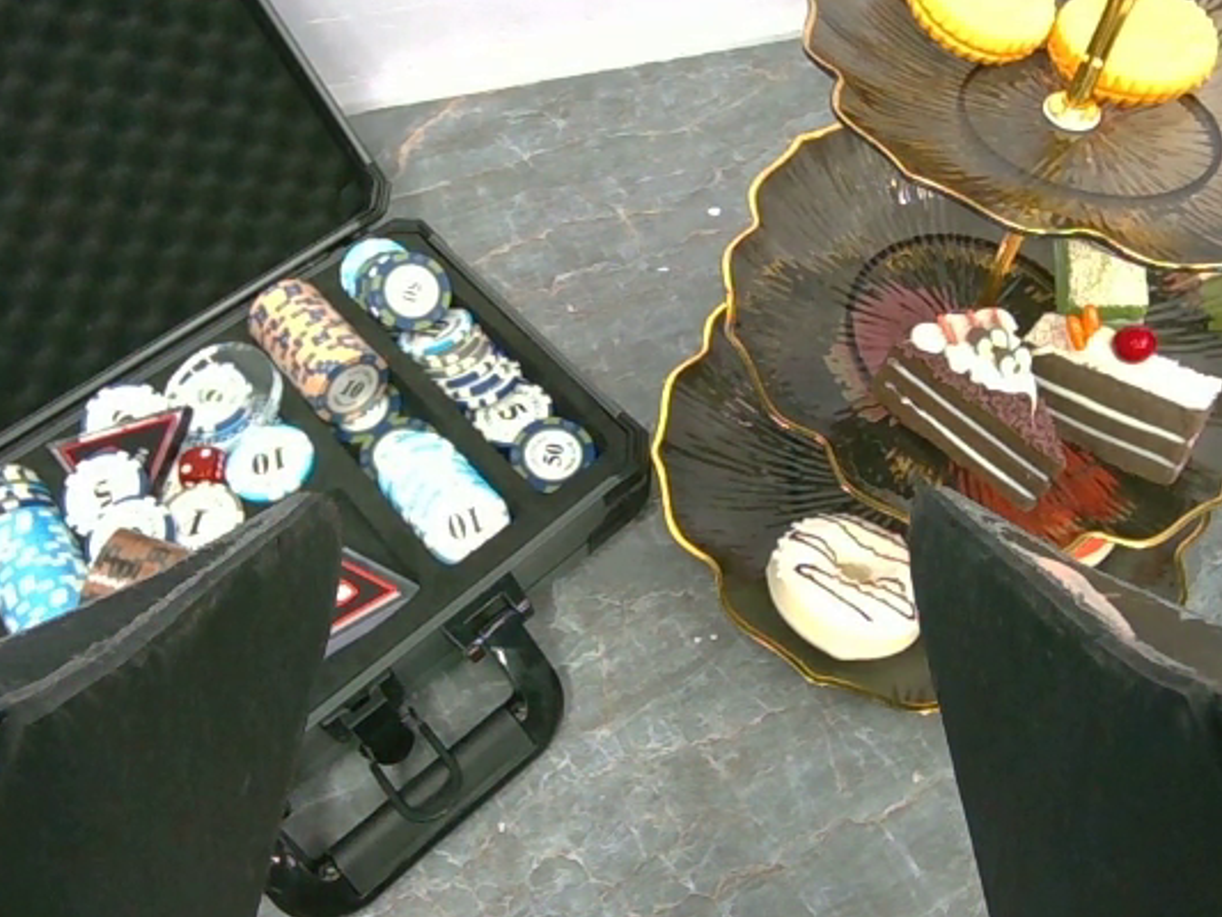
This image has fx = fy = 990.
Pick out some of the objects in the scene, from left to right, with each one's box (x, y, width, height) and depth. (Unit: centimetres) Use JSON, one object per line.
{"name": "poker chip", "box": [64, 452, 85, 82], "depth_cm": 44.4}
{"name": "poker chip", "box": [83, 383, 89, 50], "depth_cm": 47.2}
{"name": "poker chip", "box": [87, 495, 87, 67], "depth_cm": 43.4}
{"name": "red round object", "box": [177, 445, 48, 43], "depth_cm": 45.1}
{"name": "poker chip", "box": [225, 424, 89, 80], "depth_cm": 45.1}
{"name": "poker chip", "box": [248, 280, 139, 142], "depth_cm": 47.0}
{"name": "poker chip", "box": [358, 252, 94, 80], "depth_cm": 50.1}
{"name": "poker chip", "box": [367, 429, 144, 135], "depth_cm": 45.2}
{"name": "poker chip", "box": [472, 383, 81, 66], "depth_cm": 46.9}
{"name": "poker chip", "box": [511, 417, 83, 76], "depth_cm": 46.0}
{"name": "chocolate cake slice", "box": [874, 309, 192, 200], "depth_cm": 33.9}

